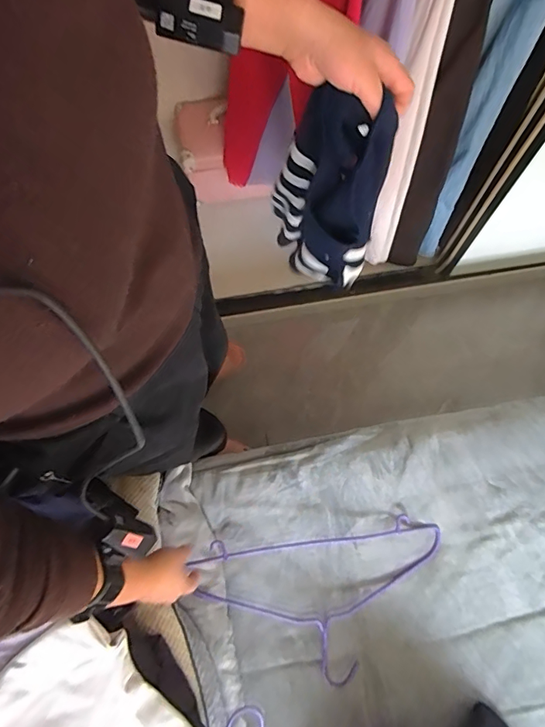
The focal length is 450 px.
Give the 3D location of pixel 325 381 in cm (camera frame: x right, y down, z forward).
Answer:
(15.7, 5.1, 132.4)

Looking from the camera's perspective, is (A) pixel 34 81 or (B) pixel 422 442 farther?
(B) pixel 422 442

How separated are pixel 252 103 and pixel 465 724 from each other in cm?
133.7

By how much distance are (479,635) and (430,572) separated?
0.119 m

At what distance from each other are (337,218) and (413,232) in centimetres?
66.6

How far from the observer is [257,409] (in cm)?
139.2

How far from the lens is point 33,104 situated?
7.70 inches

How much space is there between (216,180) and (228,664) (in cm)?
112.4

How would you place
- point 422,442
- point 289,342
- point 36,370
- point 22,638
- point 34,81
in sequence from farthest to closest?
1. point 289,342
2. point 422,442
3. point 22,638
4. point 36,370
5. point 34,81

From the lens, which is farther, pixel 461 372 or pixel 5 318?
pixel 461 372

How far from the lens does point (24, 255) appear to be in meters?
0.205

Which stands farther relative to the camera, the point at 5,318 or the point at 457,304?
the point at 457,304

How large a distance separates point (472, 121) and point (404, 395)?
714mm

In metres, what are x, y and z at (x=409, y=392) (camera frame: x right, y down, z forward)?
(0.404, 0.083, 1.320)

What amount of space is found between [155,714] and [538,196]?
1278 mm

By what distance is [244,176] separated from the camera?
1242 millimetres

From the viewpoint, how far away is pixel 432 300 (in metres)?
1.351

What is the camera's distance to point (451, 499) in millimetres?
794

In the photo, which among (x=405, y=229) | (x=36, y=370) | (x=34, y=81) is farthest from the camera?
(x=405, y=229)

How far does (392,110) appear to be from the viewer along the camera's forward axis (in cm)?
41.5

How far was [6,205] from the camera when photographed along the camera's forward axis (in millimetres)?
194

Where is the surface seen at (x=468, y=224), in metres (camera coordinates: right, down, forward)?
(0.520, -0.368, 1.182)

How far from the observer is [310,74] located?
41.1 cm
